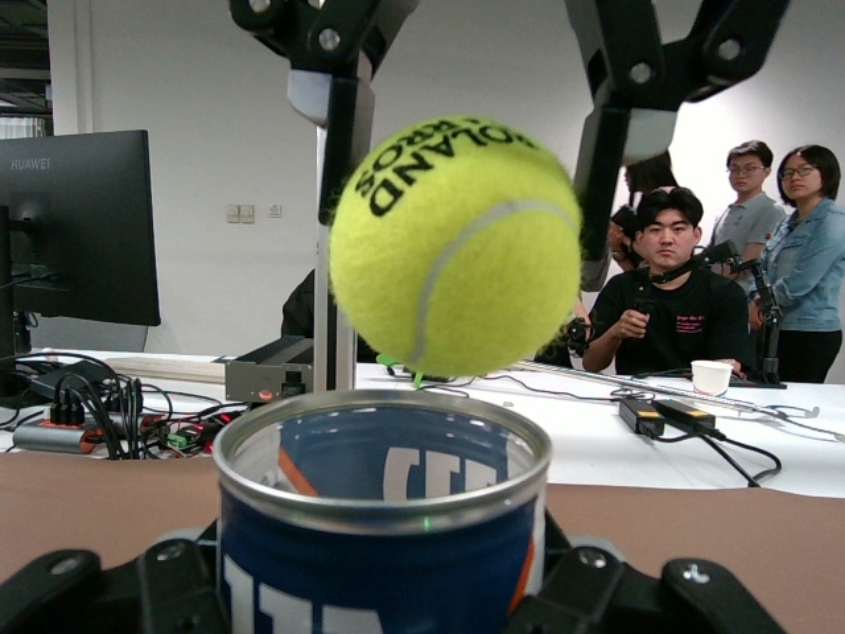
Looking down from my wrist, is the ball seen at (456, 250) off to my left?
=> no
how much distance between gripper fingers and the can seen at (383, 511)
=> roughly 8.9 centimeters
